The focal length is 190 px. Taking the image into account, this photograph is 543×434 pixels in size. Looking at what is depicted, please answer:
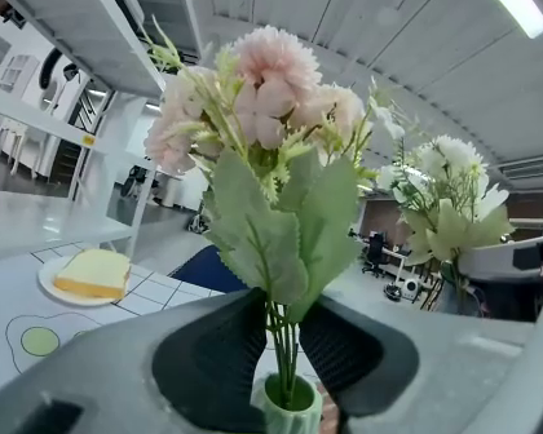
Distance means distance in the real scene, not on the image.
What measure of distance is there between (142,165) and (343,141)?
1.202 meters

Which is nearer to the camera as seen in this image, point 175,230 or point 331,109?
point 331,109

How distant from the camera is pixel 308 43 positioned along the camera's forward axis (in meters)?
1.669

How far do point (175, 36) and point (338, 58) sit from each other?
5.777ft

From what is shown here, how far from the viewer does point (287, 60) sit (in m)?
0.091

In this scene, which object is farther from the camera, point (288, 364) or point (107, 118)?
point (107, 118)

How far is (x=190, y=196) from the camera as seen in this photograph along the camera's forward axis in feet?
15.040

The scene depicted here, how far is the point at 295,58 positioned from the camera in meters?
0.090

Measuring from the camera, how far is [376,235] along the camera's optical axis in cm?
493.3

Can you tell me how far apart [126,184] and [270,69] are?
16.208ft

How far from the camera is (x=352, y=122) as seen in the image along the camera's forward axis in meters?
0.102

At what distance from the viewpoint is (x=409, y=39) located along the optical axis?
1153mm

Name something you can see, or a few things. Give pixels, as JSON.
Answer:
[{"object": "small ribbed green vase", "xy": [292, 421]}]

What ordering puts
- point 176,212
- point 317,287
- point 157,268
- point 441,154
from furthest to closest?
point 176,212, point 157,268, point 441,154, point 317,287

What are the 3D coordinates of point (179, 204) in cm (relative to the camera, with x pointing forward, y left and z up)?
(457.2, 227.7, 26.8)

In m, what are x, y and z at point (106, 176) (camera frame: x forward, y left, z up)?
(1.178, 1.215, 0.264)

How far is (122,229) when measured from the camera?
3.370ft

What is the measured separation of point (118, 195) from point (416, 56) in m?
5.664
